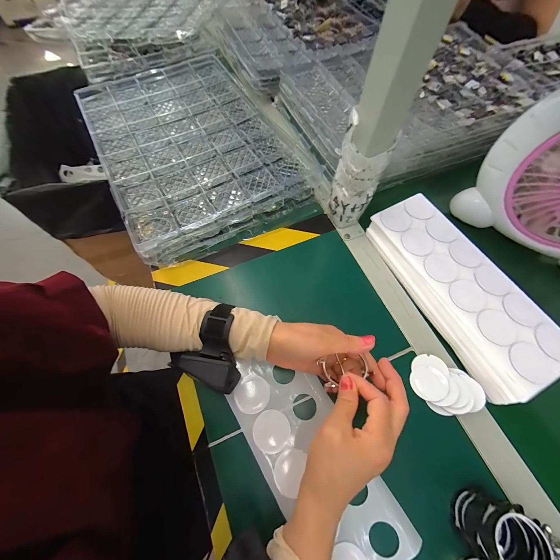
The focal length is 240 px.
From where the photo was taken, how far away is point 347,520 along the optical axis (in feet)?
0.829

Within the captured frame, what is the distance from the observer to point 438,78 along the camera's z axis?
480 millimetres

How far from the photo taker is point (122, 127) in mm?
456

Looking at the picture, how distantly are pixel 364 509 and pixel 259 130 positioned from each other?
583mm

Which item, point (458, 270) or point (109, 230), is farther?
point (109, 230)

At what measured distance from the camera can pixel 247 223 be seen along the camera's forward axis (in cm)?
38.1

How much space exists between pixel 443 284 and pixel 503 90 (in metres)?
0.430

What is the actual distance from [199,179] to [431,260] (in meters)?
0.375

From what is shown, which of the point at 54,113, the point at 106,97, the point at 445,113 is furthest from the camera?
the point at 54,113

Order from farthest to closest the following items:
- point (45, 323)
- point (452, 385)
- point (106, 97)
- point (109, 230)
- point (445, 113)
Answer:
1. point (109, 230)
2. point (106, 97)
3. point (445, 113)
4. point (452, 385)
5. point (45, 323)

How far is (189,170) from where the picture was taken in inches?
16.51

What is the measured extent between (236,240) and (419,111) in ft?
1.313

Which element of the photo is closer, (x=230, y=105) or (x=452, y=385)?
(x=452, y=385)

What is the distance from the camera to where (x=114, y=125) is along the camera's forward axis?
0.463m

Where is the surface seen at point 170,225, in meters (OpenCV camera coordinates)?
(-0.165, -0.082, 0.368)

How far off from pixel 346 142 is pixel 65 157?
132.6cm

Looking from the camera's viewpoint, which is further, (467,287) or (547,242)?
(547,242)

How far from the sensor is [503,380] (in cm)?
27.9

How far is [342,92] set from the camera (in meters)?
0.453

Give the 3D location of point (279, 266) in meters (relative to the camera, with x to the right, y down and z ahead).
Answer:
(0.000, -0.026, 0.464)

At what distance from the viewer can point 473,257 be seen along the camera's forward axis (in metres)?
0.335

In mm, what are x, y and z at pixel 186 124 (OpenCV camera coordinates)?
(-182, -301, 474)

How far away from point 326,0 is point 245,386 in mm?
908
